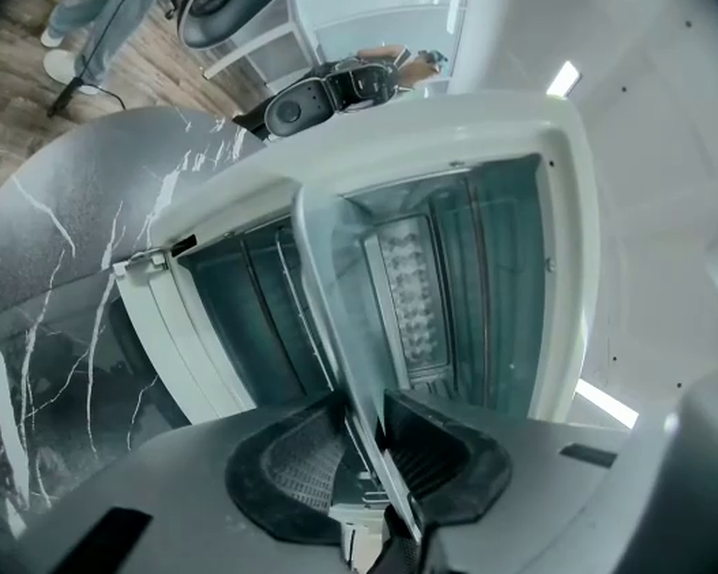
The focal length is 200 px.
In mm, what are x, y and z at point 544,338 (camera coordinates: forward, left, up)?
(94, -108, -30)

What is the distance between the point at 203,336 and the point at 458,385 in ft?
1.19

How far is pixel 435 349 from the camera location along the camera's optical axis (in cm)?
35.9

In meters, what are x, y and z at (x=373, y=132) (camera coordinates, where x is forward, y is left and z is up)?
(0.069, -0.006, 0.059)

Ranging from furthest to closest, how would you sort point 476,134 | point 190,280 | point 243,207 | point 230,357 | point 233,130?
1. point 233,130
2. point 230,357
3. point 190,280
4. point 243,207
5. point 476,134

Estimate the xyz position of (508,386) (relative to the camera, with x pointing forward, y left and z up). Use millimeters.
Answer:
(137, -123, -81)

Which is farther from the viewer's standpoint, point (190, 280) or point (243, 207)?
point (190, 280)

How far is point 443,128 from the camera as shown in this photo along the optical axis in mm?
66

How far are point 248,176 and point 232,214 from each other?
2.1cm

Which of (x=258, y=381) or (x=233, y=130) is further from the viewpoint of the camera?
(x=233, y=130)

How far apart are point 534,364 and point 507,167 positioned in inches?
4.67

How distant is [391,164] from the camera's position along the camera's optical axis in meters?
0.08

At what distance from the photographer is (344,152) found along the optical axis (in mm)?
73

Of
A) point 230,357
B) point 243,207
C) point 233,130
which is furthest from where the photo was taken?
point 233,130

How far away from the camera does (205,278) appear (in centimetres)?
12.2

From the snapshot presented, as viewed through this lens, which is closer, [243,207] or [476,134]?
[476,134]

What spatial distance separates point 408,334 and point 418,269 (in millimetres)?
121

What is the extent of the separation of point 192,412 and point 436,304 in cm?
33.9

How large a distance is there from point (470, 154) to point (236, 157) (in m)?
0.28

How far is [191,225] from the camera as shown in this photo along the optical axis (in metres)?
0.09

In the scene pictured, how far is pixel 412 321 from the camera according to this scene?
350 millimetres

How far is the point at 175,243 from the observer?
98mm

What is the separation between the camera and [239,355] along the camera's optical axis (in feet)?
0.46
